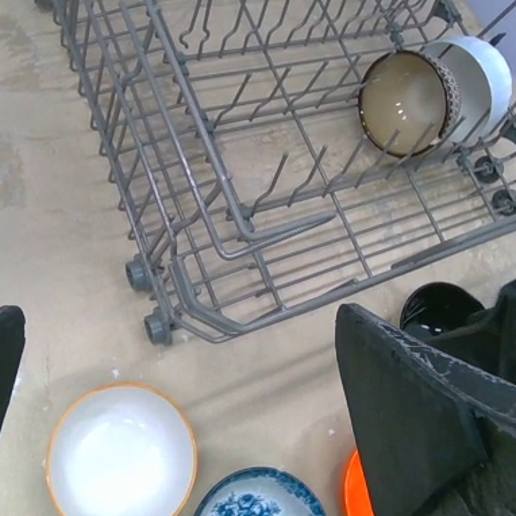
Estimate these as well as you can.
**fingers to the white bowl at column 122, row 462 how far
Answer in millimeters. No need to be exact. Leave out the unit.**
329

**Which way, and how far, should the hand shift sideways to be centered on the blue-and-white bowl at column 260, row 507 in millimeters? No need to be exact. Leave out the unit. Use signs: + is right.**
52

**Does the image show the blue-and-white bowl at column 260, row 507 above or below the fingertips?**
below

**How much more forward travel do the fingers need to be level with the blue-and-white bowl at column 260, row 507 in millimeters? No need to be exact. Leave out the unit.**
41

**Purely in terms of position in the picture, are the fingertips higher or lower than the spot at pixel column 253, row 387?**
higher

